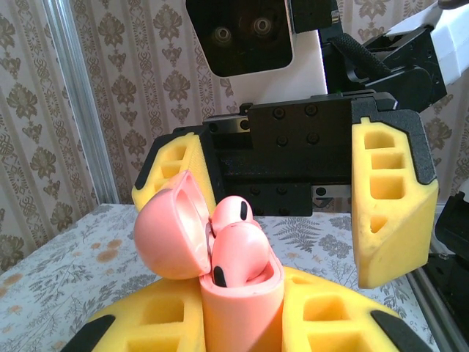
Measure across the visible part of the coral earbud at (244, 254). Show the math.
True size ≈ 1.4 cm
Edge pixels: (212, 254), (269, 254)
Size in pixels = 269 - 212 = 57 px
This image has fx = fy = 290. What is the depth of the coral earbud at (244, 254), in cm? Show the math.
Distance from the camera = focal length × true size / size in pixels = 290 × 1.4 / 57 = 7.1 cm
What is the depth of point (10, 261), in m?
0.562
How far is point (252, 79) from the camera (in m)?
0.151
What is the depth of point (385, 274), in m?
0.088
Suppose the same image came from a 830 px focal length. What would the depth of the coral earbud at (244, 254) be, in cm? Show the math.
Distance from the camera = focal length × true size / size in pixels = 830 × 1.4 / 57 = 20.4 cm
